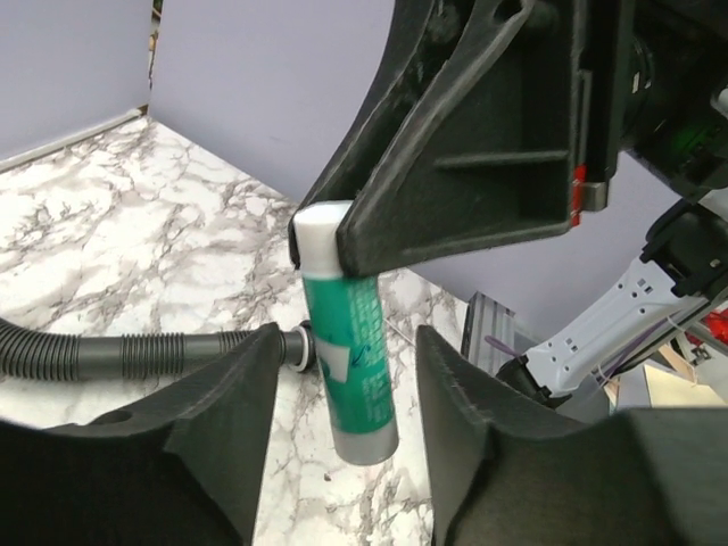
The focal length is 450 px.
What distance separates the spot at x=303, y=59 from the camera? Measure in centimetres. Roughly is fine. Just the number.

74

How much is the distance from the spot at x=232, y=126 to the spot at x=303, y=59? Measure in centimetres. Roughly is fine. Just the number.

20

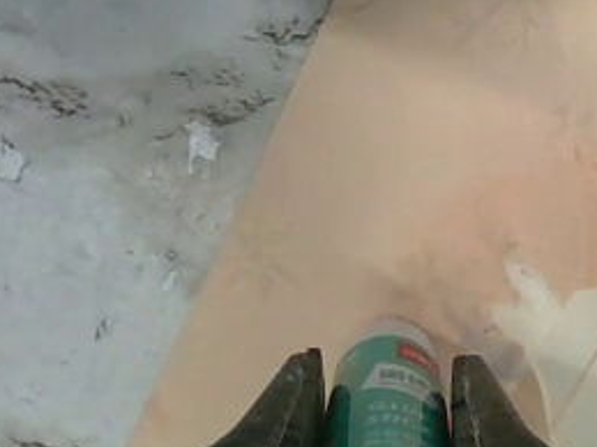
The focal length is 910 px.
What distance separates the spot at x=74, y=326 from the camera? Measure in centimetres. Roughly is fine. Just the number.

19

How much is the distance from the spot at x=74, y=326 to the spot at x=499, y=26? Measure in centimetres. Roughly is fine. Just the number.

10

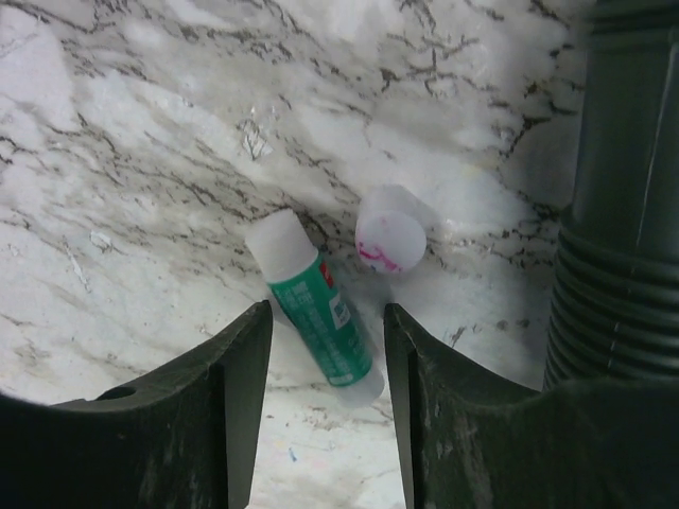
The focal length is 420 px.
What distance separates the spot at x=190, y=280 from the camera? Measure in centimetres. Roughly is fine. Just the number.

15

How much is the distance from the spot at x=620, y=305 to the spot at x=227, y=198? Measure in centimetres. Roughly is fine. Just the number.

11

